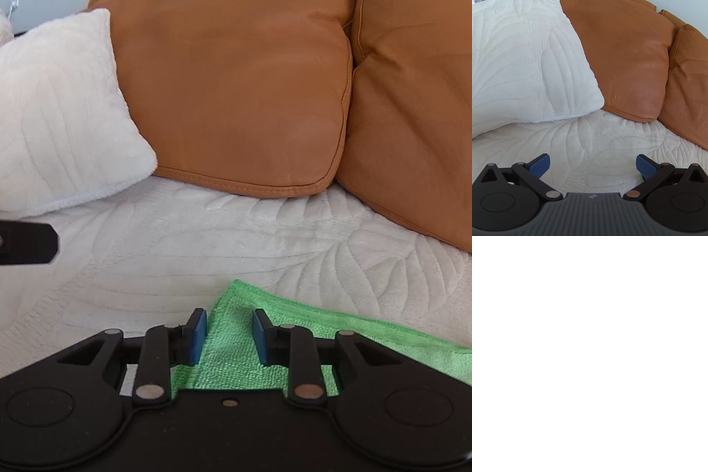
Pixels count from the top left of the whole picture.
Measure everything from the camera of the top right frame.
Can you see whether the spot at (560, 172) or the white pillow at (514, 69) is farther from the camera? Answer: spot at (560, 172)
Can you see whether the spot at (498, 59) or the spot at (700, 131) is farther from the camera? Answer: spot at (700, 131)
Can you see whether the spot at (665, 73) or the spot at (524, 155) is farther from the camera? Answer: spot at (665, 73)
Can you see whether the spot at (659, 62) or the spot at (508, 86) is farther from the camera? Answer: spot at (659, 62)
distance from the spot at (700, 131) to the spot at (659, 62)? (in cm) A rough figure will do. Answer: 27
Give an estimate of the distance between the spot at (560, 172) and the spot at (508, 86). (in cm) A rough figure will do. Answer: 15
